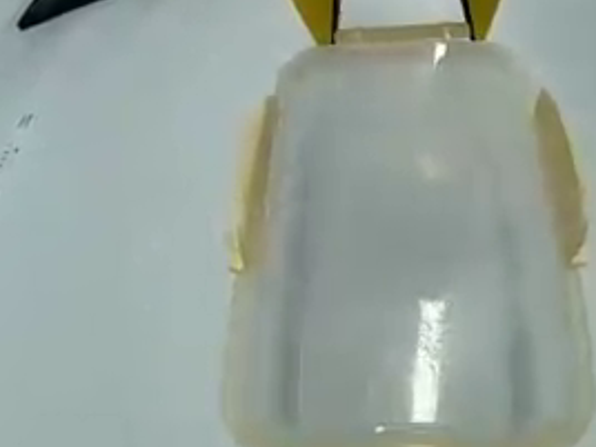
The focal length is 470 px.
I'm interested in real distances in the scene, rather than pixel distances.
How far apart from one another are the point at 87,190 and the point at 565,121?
1.003 feet

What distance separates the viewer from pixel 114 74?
36.4 centimetres

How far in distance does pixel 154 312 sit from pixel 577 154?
0.245 meters

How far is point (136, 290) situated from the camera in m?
0.241

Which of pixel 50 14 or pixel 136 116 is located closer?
pixel 136 116

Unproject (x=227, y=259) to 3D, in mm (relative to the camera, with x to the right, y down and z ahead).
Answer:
(-36, 18, 239)

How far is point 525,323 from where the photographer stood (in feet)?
0.555

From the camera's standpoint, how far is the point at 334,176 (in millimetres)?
212

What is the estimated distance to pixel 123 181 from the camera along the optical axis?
289 millimetres

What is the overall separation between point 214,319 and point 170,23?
11.56 inches

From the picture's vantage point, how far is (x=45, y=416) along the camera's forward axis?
0.214m

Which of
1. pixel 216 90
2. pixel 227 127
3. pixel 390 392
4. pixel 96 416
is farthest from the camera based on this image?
pixel 216 90

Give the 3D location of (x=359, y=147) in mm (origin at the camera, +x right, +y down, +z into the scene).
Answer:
(27, -35, 214)

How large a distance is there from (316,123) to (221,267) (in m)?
0.085

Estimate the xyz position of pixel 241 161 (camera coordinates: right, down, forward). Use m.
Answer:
(-0.034, -0.036, 0.274)

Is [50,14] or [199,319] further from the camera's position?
[50,14]

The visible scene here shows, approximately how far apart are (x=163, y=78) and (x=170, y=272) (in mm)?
171

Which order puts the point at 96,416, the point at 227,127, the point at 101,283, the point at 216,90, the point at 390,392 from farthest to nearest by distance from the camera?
1. the point at 216,90
2. the point at 227,127
3. the point at 101,283
4. the point at 96,416
5. the point at 390,392

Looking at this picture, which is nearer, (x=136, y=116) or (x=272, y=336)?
(x=272, y=336)

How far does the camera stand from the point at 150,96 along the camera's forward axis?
1.090 feet

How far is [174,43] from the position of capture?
36.8cm

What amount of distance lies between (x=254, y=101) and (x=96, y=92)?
6.06 inches

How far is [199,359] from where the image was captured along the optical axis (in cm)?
21.3
